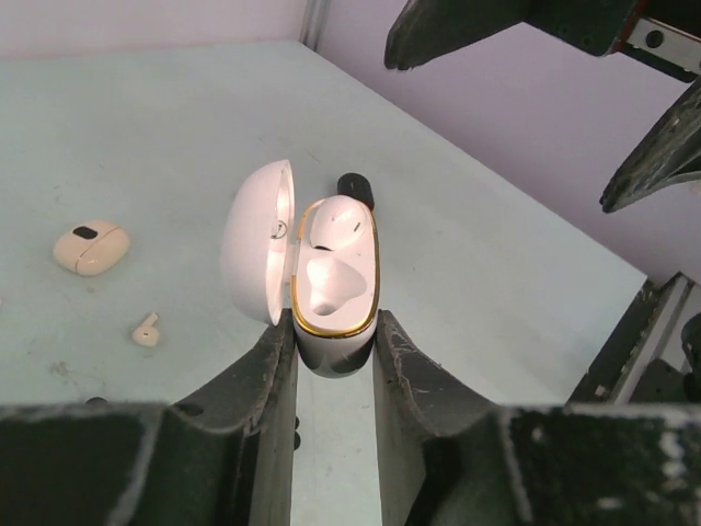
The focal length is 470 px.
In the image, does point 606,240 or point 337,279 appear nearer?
point 337,279

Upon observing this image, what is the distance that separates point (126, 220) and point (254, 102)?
302 mm

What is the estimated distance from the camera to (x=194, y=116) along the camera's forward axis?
0.584 metres

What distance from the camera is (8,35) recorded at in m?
0.556

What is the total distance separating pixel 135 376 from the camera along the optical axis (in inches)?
12.79

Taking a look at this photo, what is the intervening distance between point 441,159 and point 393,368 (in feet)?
2.063

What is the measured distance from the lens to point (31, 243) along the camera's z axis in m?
0.380

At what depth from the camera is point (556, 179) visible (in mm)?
697

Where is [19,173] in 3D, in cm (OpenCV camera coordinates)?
(-30.9, -8.3, 43.3)

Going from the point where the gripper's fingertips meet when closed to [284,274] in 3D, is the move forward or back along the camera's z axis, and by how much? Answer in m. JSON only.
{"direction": "back", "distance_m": 0.029}

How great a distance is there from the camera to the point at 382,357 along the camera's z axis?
0.354 feet

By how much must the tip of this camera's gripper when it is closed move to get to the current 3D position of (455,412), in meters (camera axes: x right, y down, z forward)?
(0.019, 0.005, -0.076)

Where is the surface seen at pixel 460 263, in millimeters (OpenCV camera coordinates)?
(122, 1, 522)

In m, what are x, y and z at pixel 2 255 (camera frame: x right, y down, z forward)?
(-0.273, -0.006, 0.364)

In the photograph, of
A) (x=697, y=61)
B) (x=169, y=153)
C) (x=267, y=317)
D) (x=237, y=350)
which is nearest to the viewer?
(x=267, y=317)

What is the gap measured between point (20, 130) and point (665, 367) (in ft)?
2.299

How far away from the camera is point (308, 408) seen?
34.6 cm

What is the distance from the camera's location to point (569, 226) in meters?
0.654

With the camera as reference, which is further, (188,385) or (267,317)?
(188,385)

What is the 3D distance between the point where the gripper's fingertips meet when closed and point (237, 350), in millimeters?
235

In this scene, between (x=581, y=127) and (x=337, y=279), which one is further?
(x=581, y=127)

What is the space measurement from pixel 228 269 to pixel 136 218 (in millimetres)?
366

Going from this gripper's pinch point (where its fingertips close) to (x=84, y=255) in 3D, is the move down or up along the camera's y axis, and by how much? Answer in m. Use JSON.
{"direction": "up", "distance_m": 0.024}

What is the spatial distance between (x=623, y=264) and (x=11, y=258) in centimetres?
67.9

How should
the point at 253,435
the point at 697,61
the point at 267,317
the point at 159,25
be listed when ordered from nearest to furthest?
the point at 253,435
the point at 267,317
the point at 697,61
the point at 159,25

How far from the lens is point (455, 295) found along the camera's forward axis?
0.482m
